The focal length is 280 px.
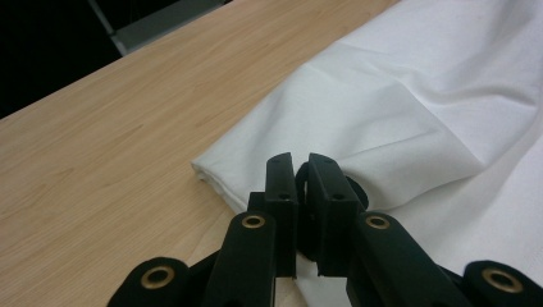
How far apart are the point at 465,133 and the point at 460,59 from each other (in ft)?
0.277

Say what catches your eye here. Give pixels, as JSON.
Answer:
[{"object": "black strap", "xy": [306, 192]}]

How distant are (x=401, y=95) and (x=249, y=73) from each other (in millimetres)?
167

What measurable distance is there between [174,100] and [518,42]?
0.974 feet

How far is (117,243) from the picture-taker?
0.613ft

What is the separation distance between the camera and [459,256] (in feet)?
0.396

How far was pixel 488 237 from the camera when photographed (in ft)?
0.417

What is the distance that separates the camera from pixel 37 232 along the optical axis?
0.209 meters

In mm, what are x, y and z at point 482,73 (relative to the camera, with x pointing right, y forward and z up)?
(146, 189, 55)

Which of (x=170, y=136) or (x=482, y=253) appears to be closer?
(x=482, y=253)

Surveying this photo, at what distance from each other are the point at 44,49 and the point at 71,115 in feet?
5.588

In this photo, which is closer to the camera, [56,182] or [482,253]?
[482,253]

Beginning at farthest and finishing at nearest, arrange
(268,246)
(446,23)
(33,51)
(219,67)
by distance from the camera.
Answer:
(33,51), (219,67), (446,23), (268,246)

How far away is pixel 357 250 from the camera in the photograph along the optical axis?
0.220 feet

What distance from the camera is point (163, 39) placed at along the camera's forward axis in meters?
0.430

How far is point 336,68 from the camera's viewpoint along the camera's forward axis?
0.726 ft

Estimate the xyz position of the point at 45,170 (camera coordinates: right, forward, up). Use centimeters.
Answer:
(-21.3, 26.0, -1.7)

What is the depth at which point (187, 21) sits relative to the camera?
1.739m
